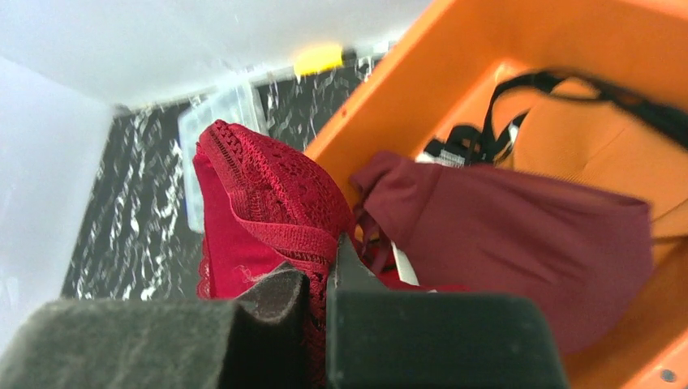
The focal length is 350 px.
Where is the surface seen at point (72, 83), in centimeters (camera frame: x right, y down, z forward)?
(-53.0, -22.3, 67.7)

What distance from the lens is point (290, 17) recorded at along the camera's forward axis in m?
0.449

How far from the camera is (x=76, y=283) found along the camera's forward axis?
63.6 centimetres

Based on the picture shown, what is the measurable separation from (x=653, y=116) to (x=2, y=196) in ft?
2.927

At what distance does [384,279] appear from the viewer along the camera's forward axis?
312mm

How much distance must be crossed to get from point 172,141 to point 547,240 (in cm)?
60.1

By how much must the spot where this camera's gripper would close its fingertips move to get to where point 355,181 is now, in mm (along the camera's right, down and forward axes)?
(19, -34, 194)

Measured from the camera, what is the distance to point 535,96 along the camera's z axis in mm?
320

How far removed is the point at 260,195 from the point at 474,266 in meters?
0.186

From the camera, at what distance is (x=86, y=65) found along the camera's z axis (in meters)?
0.610

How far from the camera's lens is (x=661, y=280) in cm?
23.2

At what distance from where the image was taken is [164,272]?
0.533 meters

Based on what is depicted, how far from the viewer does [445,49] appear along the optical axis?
1.053ft

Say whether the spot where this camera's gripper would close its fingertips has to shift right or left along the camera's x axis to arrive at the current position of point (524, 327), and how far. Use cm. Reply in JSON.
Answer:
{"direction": "right", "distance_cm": 2.4}

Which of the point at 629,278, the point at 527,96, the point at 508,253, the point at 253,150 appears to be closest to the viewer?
the point at 253,150

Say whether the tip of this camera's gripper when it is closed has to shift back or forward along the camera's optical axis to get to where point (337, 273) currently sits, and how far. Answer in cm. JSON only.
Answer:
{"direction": "back", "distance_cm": 5.4}

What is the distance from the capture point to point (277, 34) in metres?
0.482

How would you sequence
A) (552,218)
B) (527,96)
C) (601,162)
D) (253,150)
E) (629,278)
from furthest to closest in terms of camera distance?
(527,96), (601,162), (552,218), (629,278), (253,150)

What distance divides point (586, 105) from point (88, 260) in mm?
779

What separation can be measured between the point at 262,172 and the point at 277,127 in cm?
39.7

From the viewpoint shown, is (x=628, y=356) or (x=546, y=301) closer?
(x=628, y=356)

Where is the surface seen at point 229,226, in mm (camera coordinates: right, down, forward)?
(-58, 14, 178)

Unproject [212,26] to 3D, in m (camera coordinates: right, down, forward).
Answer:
(-0.183, -0.237, 0.481)

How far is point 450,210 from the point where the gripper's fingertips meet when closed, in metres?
0.135

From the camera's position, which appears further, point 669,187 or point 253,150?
point 669,187

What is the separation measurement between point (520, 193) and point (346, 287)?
0.598ft

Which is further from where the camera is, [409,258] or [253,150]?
[409,258]
